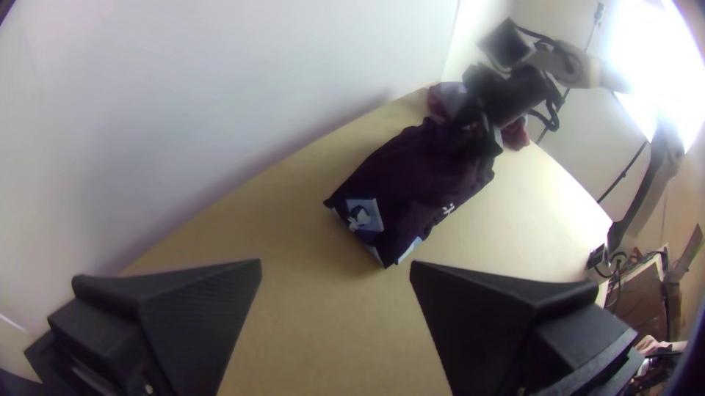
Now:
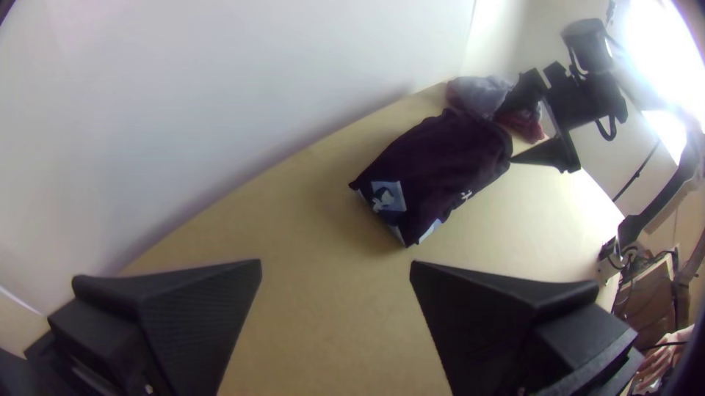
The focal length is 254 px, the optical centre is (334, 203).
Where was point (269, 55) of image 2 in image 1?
[240, 65]
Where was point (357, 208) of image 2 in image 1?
[333, 228]
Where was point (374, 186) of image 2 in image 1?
[350, 205]
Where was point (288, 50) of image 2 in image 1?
[260, 59]
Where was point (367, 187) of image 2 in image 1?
[342, 205]
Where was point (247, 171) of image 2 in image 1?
[222, 186]
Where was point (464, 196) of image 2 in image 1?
[446, 210]
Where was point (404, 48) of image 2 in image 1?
[383, 54]
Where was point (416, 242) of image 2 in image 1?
[395, 262]
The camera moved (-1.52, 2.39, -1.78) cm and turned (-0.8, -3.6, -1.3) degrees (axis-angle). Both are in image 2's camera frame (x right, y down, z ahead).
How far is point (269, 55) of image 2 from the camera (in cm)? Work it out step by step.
Match in image 1: (240, 65)
Lens distortion: too large to triangulate
Depth ≈ 42.0 cm
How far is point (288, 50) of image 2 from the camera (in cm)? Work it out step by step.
Match in image 1: (260, 59)
Lens distortion: too large to triangulate
Depth ≈ 43.8 cm
